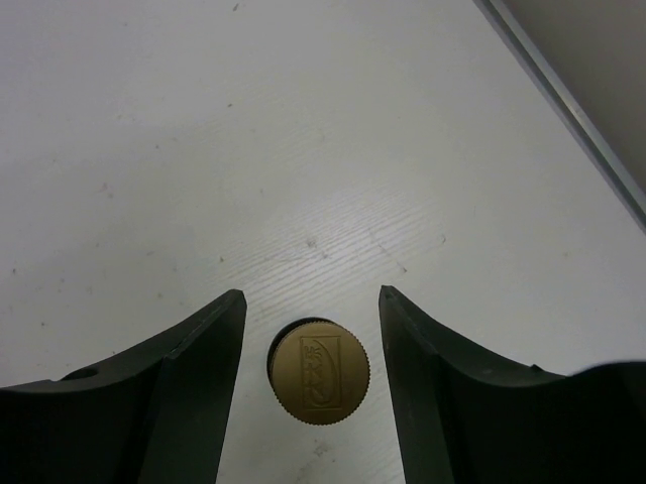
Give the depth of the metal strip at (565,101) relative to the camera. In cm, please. 33.4 cm
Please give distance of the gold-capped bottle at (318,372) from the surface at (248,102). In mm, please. 244 mm
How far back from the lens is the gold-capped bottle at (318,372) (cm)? 10.8 cm
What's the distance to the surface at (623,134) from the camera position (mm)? 331 mm
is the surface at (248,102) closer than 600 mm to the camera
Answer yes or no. Yes
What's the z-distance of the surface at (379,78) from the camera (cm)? 31.3 cm
